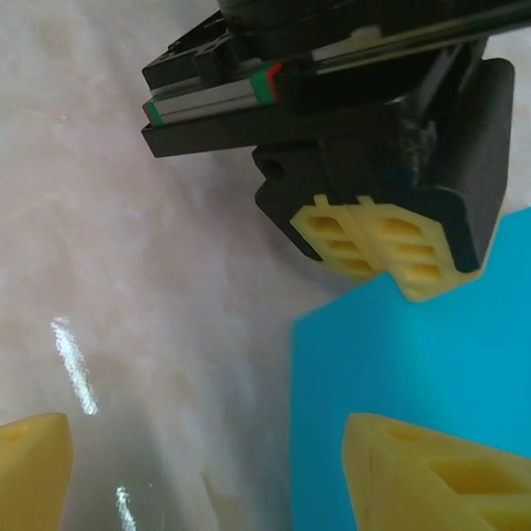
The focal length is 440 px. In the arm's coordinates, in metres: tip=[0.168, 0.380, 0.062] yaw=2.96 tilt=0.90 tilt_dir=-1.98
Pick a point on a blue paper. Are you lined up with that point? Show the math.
Blue paper: at (394, 351)
Spot straight below the gripper: (162, 443)
Error right in the picture ~ 0.059 m
Error up in the picture ~ 0.024 m
Picture right, in the arm's axes = (cos(yaw), sin(yaw)) = (cos(2.96), sin(2.96)) = (-0.984, 0.181)
Picture up, in the arm's axes = (-sin(yaw), cos(yaw)) = (-0.181, -0.984)
Move = error right * picture right + error up * picture up = 0.059 * (-0.984, 0.181) + 0.024 * (-0.181, -0.984) = (-0.062, -0.013) m
New position = tip + move = (0.168, 0.380) + (-0.062, -0.013) = (0.106, 0.367) m
Length of the move = sqrt((-0.062)**2 + (-0.013)**2) = 0.063 m
Lined up (within 0.02 m)? 0.063 >= 0.02, so no
